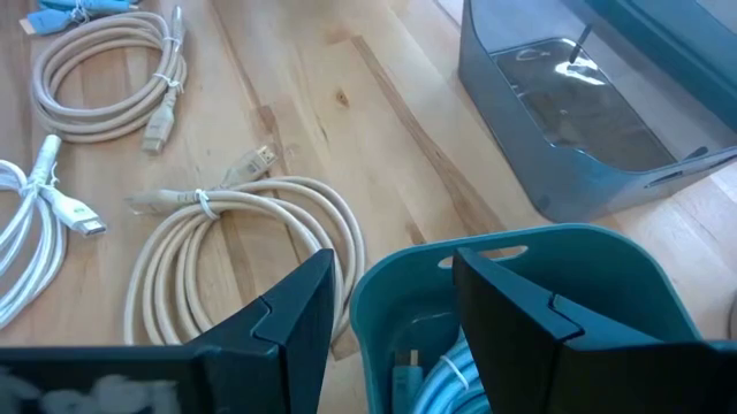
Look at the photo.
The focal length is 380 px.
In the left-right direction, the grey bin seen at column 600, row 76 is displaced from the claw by 19.9cm to the right.
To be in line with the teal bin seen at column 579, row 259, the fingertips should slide 10.3cm to the right.
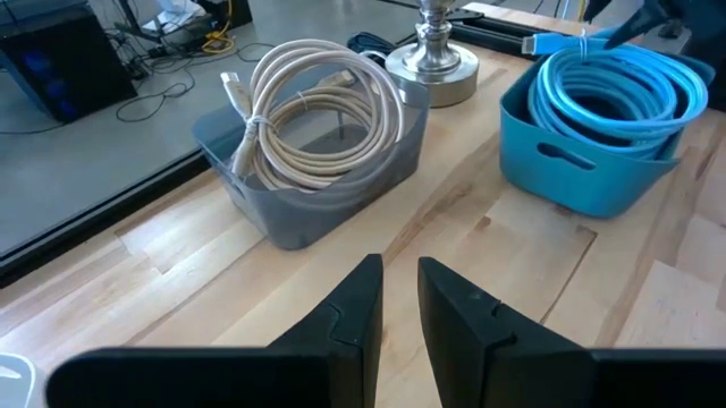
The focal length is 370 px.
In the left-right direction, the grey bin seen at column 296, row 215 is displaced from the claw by 6.6cm to the left.
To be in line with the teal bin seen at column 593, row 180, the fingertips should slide 17.5cm to the right.
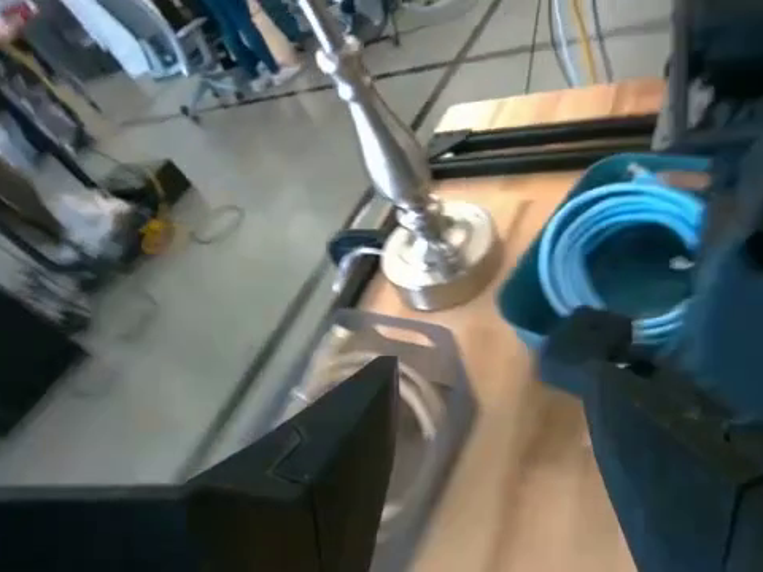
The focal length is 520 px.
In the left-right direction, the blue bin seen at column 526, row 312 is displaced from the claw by 5.4cm to the right.
